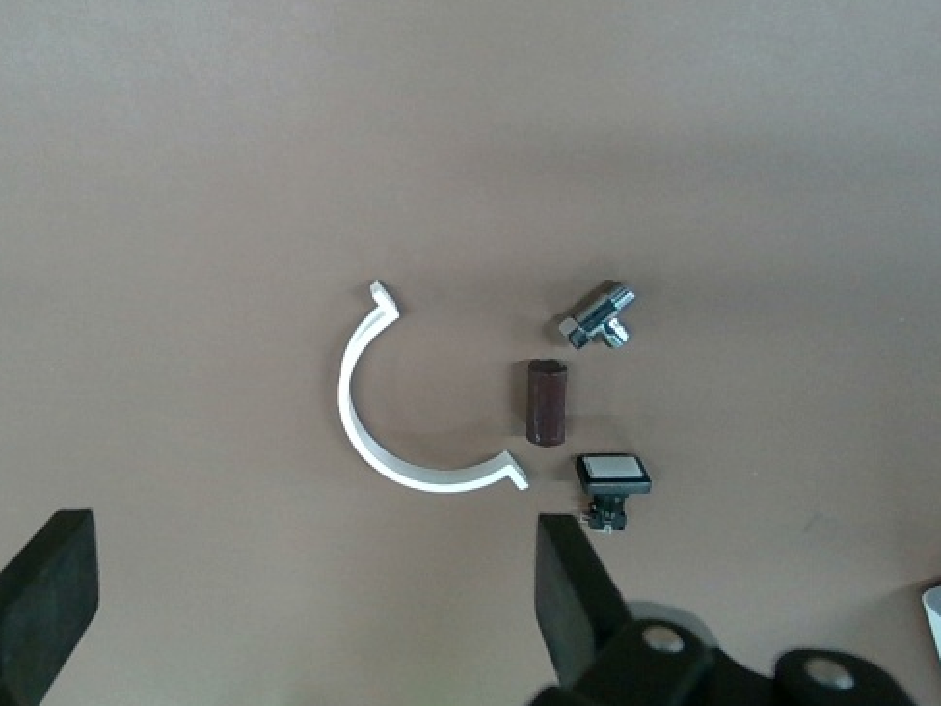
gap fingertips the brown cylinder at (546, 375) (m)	0.420
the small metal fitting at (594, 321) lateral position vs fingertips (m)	0.180 to the right
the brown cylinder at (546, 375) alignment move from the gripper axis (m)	0.147 to the right, 0.049 down
